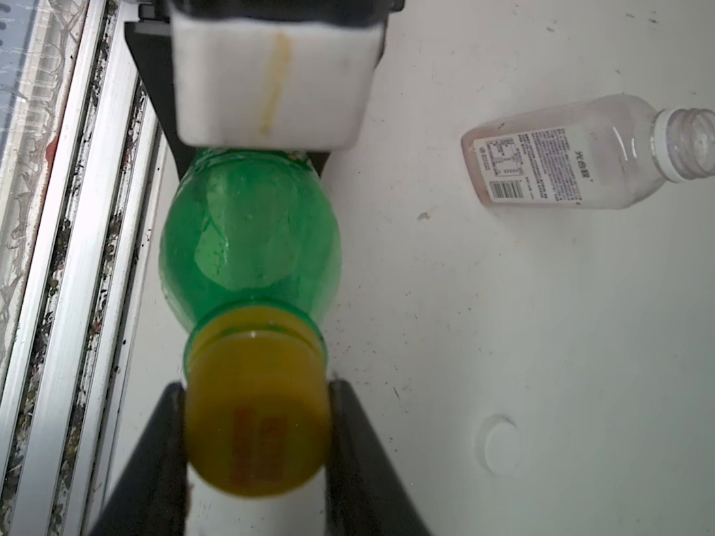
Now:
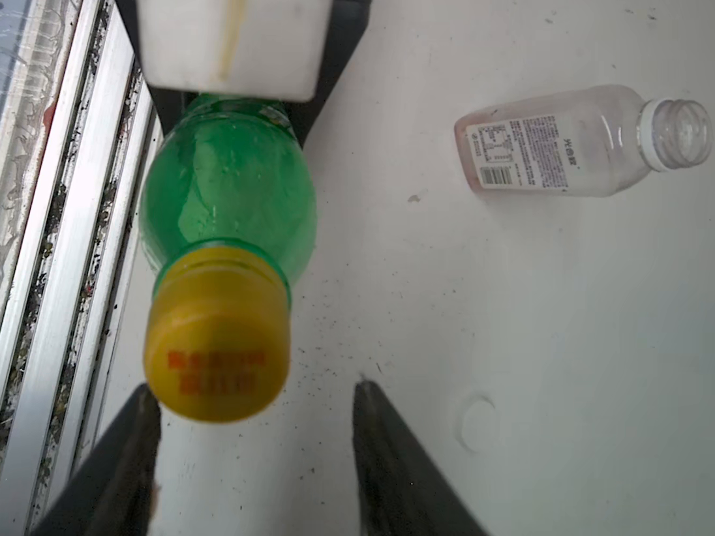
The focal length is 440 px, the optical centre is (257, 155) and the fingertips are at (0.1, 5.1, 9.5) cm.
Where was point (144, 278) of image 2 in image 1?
[163, 323]
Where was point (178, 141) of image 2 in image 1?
[196, 186]
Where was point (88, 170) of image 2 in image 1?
[92, 203]
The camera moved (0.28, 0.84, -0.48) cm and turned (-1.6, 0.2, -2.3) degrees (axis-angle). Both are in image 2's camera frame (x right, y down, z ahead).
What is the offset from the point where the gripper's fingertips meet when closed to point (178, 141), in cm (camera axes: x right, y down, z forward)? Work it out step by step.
Match in image 1: (196, 186)
Lens distortion: small, but non-square pixels can throw off triangulation
Depth ≈ 12.5 cm
Right of the camera = (x − centre x) × depth ÷ focal length = (178 − 257) × 12.5 ÷ 440 = -2.2 cm
Down from the camera = (y − centre y) × depth ÷ focal length = (141 − 155) × 12.5 ÷ 440 = -0.4 cm
Offset = (right, down, depth) − fingertips = (-2.2, -0.4, 12.5) − (0.1, 5.1, 9.5) = (-2.3, -5.5, 3.0) cm
Between the fingers? no
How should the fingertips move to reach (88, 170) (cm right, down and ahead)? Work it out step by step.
Match in image 1: (92, 203)
Lens distortion: small, but non-square pixels can throw off triangulation
Depth ≈ 29.4 cm
Right of the camera = (x − centre x) × depth ÷ focal length = (88 − 257) × 29.4 ÷ 440 = -11.3 cm
Down from the camera = (y − centre y) × depth ÷ focal length = (170 − 155) × 29.4 ÷ 440 = 1.0 cm
Offset = (right, down, depth) − fingertips = (-11.3, 1.0, 29.4) − (0.1, 5.1, 9.5) = (-11.4, -4.1, 19.9) cm
Between the fingers? no
